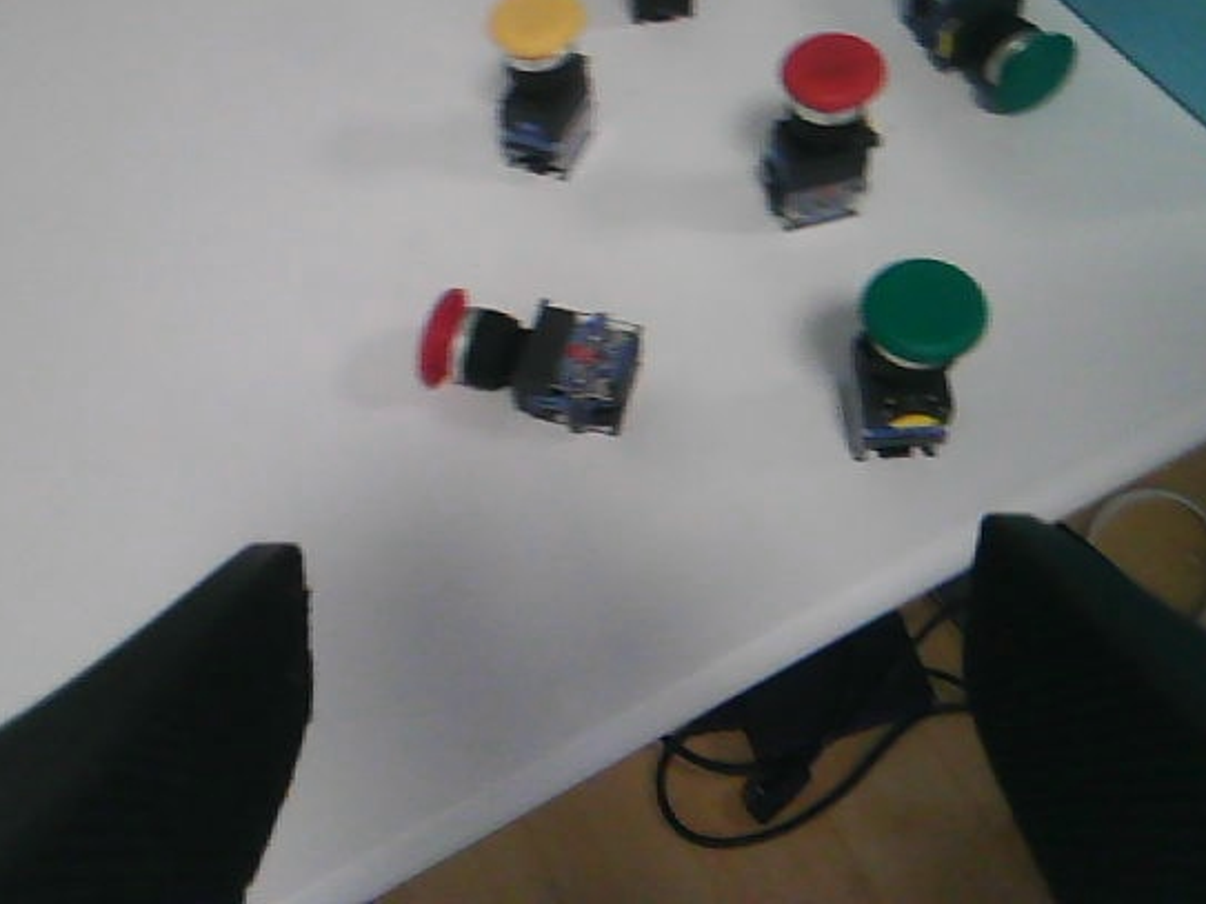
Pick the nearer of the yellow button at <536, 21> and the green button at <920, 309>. the green button
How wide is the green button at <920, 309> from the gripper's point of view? around 0.037 metres
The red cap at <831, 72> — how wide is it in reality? around 0.036 metres
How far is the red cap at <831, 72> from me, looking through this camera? around 0.394 metres
